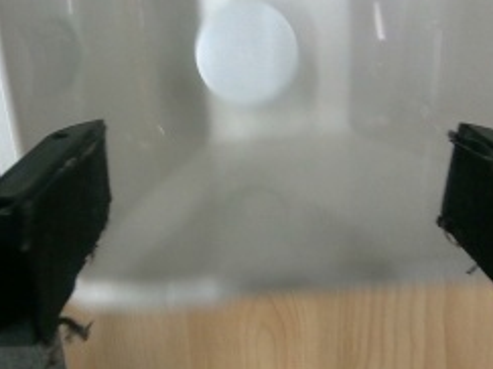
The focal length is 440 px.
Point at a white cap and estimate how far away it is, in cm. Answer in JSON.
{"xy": [246, 51], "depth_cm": 22.7}
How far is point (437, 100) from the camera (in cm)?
23.1
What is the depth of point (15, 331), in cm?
7.0
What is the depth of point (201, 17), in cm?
22.3
